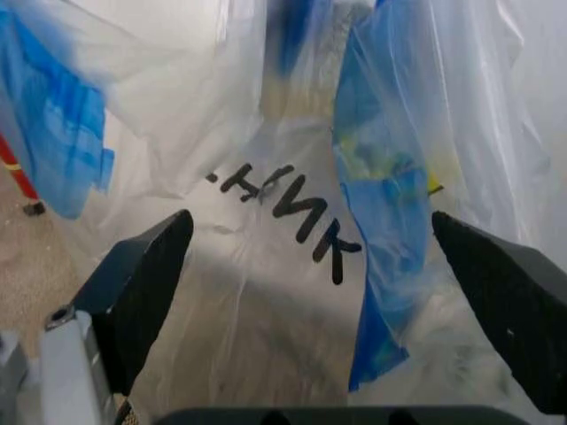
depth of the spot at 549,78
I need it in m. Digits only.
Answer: 0.237
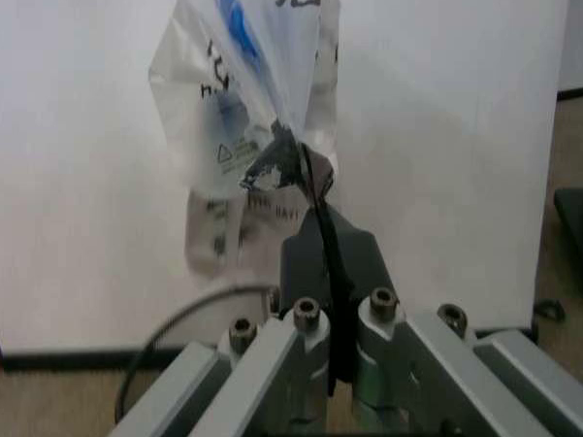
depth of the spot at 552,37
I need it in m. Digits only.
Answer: 0.488
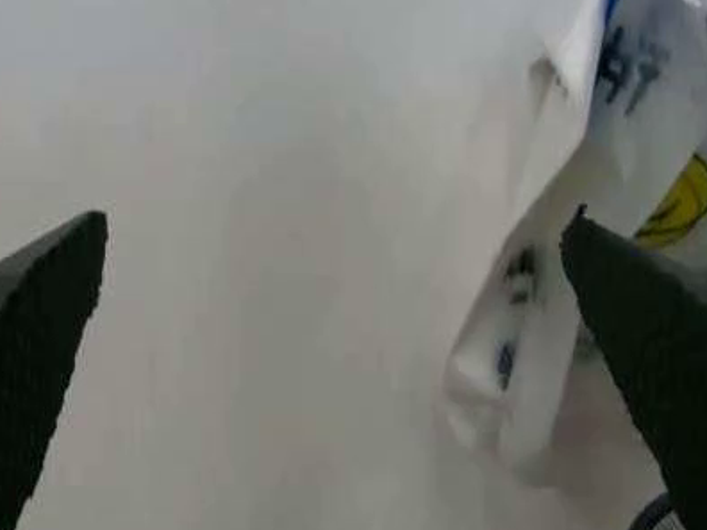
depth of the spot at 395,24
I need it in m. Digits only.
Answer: 0.466
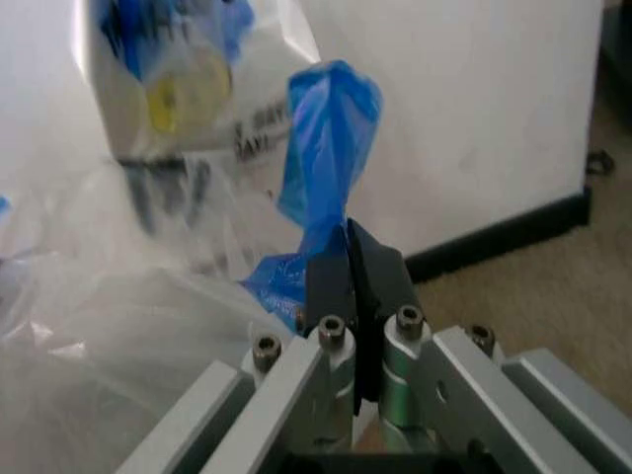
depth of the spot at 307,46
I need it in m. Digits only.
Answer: 0.356
